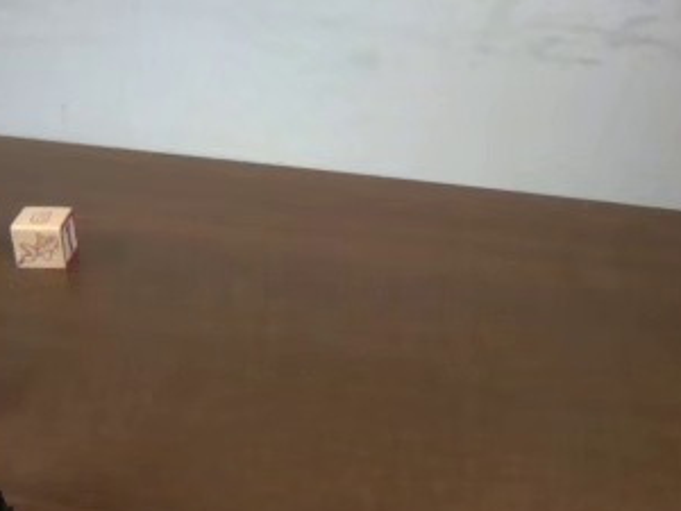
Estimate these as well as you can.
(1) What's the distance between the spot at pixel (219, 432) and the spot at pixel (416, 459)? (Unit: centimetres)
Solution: 9.4
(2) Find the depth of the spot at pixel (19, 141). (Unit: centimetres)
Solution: 66.2
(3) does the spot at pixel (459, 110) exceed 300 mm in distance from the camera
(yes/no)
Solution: Yes
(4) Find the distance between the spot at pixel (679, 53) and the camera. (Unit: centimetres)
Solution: 53.8
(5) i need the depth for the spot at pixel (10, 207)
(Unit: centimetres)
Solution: 54.9
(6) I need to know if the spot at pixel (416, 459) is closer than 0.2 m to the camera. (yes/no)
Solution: No
